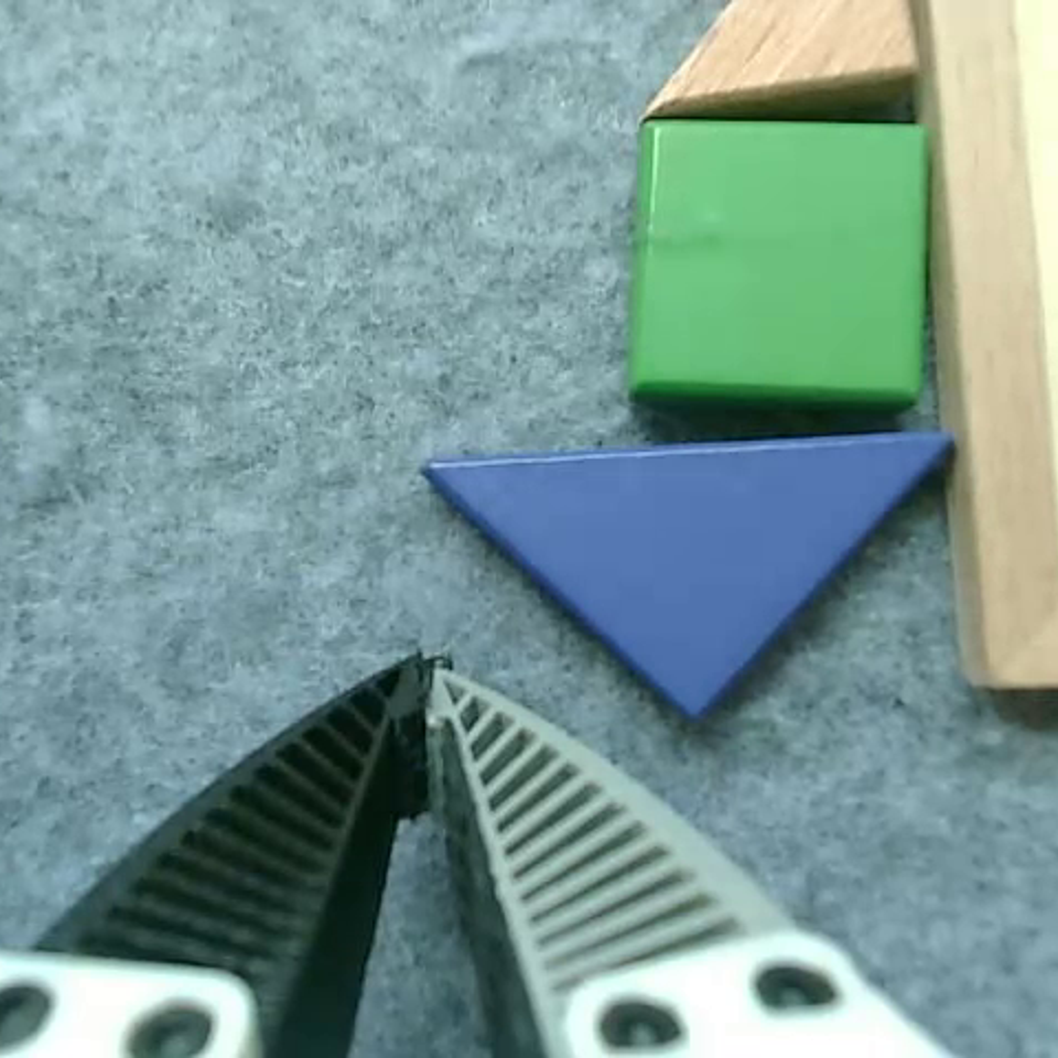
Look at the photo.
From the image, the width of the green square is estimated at 3.4 cm.
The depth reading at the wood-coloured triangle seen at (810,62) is 11.9 cm.
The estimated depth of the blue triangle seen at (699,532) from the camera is 11.6 cm.
